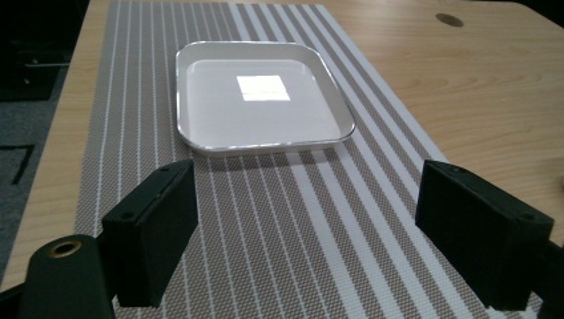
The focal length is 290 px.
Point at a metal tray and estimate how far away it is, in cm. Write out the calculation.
Position in the image: (261, 103)
Edge pixels: (177, 99), (345, 99)
Size in pixels = 345 - 177 = 168 px
Real size ≈ 15.9 cm
Depth = focal length × real size / size in pixels = 290 × 15.9 / 168 = 27.4 cm
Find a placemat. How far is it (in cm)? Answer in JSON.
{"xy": [310, 249], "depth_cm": 19.3}
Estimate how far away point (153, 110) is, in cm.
25.2
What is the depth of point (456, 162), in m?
0.269
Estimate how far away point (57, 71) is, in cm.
118.1
